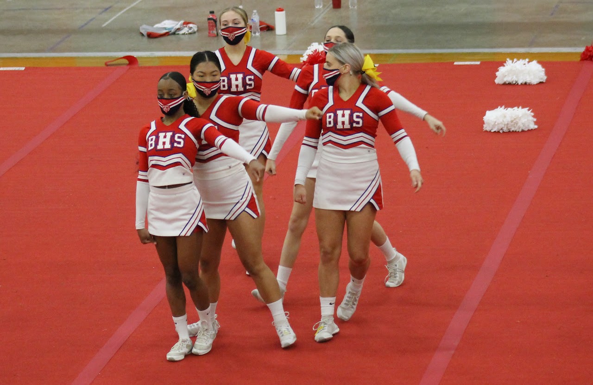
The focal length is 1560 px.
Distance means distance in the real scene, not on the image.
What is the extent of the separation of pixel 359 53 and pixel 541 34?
14.8 metres

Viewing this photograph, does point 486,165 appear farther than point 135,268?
Yes

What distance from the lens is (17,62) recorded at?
2309 cm

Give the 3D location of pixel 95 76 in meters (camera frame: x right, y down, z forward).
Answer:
(-2.72, -1.56, 21.11)

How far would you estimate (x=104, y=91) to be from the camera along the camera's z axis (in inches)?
781

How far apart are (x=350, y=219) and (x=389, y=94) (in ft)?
2.53

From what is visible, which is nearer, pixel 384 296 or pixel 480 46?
pixel 384 296

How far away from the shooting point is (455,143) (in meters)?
15.3

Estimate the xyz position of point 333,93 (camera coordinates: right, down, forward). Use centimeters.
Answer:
(21, -56, 884)

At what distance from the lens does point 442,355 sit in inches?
347

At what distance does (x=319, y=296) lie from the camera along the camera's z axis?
9727 millimetres

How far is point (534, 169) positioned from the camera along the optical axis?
13789 mm

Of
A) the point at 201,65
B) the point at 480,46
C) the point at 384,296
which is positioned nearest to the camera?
the point at 201,65

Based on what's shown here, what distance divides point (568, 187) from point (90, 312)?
15.3ft

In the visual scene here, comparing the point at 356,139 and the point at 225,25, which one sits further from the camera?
the point at 225,25

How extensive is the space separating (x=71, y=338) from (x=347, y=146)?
7.06 ft

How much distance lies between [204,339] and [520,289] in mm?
2226

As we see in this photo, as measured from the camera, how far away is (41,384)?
8625 millimetres

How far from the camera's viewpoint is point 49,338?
9578 mm

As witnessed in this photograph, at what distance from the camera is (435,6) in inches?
1096

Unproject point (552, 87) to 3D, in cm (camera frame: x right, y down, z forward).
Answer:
(295, -121, 1803)

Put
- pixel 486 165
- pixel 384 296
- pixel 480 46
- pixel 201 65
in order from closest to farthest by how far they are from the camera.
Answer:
1. pixel 201 65
2. pixel 384 296
3. pixel 486 165
4. pixel 480 46

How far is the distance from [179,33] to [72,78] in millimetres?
4724
